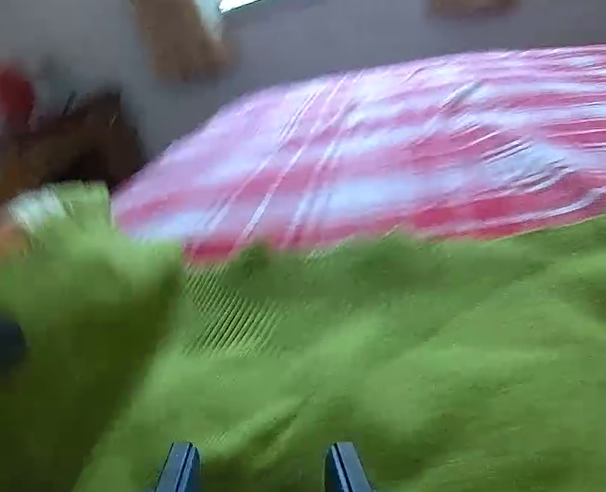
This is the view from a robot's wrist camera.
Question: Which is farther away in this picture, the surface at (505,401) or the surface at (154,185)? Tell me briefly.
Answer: the surface at (154,185)

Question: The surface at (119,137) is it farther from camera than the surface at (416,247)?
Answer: yes

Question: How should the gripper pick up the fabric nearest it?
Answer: Pinch a raised fold and lift gently

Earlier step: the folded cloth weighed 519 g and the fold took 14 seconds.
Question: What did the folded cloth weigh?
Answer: 519 g

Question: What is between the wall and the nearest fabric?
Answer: A red and white patterned sheet

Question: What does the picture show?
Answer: A blurry view from above a gripper's two jaws shows green fabric in front of a red, pink and white patterned sheet, with a wall behind.

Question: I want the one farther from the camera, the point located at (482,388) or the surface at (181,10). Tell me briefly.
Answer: The more distant is the surface at (181,10).

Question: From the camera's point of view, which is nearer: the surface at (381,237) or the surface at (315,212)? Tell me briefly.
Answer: The surface at (381,237), it seems.

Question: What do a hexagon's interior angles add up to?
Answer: They add up to 720 degrees.

